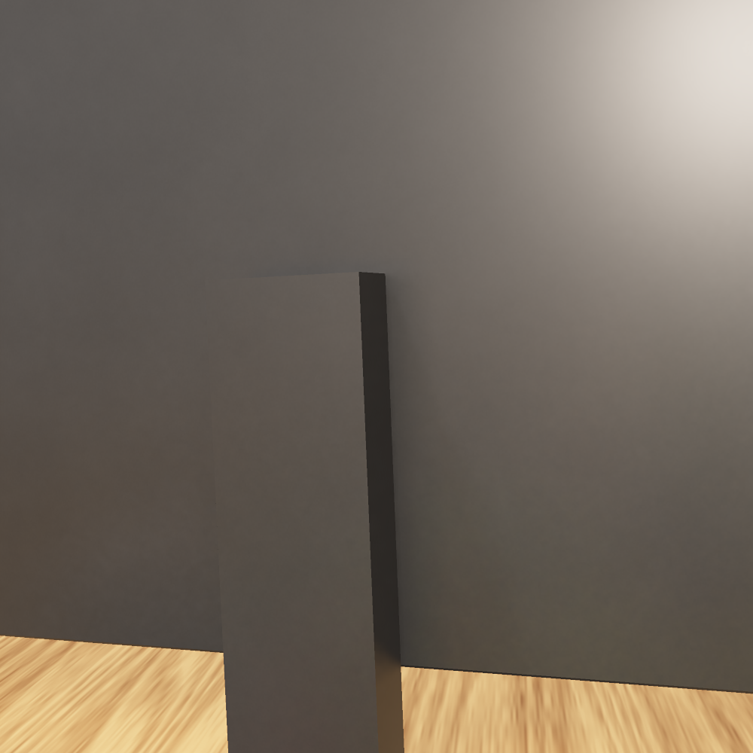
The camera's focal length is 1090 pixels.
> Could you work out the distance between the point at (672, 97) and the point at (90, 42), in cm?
Approx. 21.2 cm.
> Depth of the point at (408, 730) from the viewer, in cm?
Approx. 69.6 cm.
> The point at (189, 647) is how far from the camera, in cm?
Approx. 40.5 cm.
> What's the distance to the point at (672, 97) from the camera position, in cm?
Approx. 33.3 cm.
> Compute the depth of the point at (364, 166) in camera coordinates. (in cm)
Approx. 36.9 cm.
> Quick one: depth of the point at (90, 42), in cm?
Approx. 40.2 cm.
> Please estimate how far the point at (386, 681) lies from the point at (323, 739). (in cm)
Approx. 2.8 cm.
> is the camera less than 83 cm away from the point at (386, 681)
Yes.
